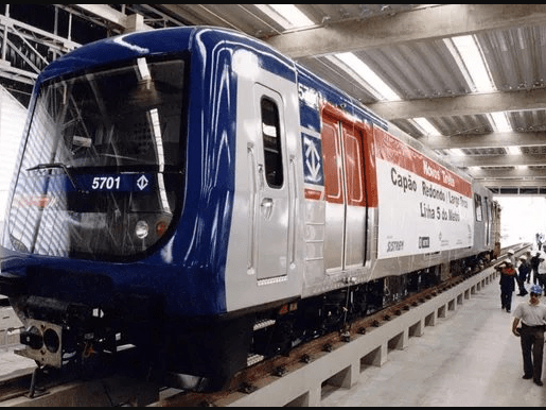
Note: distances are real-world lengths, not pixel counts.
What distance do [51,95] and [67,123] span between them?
0.41m

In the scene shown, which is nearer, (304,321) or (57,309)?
(57,309)

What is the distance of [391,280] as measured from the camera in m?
8.71

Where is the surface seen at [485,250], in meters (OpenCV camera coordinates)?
(7.32, 1.56, 18.16)

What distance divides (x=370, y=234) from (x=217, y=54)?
3.29 metres

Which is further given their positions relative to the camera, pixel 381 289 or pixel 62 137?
pixel 381 289

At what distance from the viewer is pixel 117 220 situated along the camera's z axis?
155 inches

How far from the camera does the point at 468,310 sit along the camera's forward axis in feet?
44.0

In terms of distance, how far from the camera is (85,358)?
14.4ft

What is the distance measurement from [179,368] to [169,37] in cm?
260

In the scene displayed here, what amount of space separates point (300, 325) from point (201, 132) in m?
3.20

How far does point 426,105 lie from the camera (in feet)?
51.1

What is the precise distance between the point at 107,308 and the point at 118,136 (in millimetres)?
1365

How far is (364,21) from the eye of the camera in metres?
10.1

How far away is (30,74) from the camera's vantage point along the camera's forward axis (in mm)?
12134

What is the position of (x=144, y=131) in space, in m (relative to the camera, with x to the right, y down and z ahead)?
(-1.01, -0.58, 4.06)

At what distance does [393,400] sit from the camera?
6172 millimetres

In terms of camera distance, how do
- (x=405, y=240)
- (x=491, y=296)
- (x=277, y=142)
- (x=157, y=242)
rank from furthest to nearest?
(x=491, y=296), (x=405, y=240), (x=277, y=142), (x=157, y=242)

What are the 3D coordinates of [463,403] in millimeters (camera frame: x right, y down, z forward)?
(2258, 2342, 6223)

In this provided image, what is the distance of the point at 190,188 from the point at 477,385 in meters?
5.28

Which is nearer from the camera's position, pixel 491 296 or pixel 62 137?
pixel 62 137

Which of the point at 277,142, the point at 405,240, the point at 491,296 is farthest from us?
the point at 491,296

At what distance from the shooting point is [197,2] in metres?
9.24
